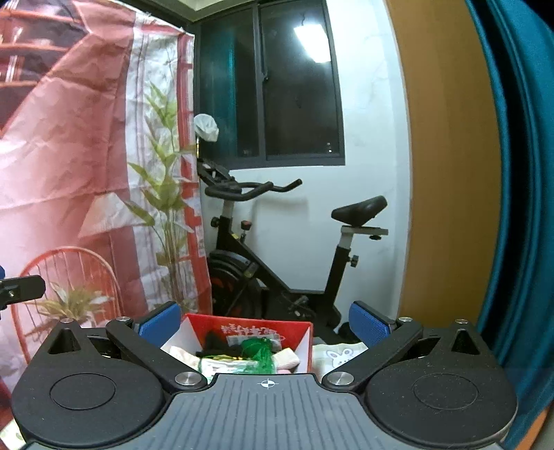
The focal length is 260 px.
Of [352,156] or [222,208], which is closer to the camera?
[352,156]

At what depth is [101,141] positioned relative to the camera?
2.223ft

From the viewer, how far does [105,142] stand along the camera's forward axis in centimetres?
69.4

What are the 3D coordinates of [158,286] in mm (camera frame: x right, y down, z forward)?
(-439, 180, 985)

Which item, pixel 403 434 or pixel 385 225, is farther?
pixel 385 225

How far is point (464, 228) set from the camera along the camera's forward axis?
58.6cm

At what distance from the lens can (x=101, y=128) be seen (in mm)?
669

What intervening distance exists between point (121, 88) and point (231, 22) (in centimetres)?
139.2

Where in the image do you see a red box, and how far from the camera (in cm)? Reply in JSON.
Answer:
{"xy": [298, 332], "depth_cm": 56.7}

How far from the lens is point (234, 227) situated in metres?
1.37

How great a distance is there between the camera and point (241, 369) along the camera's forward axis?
0.46 metres

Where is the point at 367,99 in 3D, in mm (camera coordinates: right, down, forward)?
(534, -754, 1135)

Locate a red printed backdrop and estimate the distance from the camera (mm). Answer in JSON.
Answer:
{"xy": [69, 156], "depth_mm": 580}

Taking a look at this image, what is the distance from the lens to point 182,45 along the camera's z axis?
922 mm

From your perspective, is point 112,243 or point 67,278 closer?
point 67,278

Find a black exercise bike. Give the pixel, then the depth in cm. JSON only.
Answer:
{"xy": [269, 275], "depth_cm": 126.8}

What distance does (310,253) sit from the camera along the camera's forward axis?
1.46 meters

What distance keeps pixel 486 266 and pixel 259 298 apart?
41.32 inches

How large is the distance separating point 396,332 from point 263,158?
1.59 metres

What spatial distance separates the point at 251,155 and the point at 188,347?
1.34 meters
